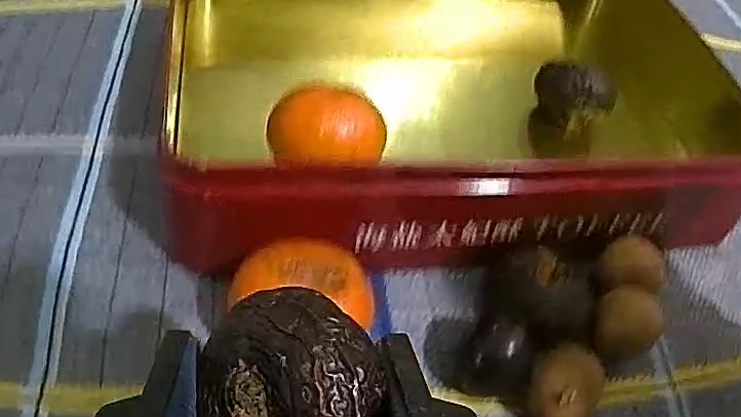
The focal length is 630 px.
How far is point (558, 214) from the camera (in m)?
0.195
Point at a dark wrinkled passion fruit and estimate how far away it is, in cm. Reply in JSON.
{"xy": [288, 387], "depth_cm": 9.9}
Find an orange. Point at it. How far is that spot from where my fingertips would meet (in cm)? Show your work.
Where the fingertips would meet: pixel (281, 350), depth: about 13.1 cm
Orange: pixel (322, 123), depth: about 21.2 cm
Ahead = object depth - fingertip depth = 21.2 - 13.1 = 8.1 cm
Right of the fingertips: about 1.4 cm
Down from the fingertips: about -5.6 cm
Straight-line distance = sqrt(ahead^2 + right^2 + down^2) = sqrt(8.1^2 + 1.4^2 + (-5.6)^2) = 9.9 cm
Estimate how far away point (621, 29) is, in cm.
30.9
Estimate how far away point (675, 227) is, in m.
0.209
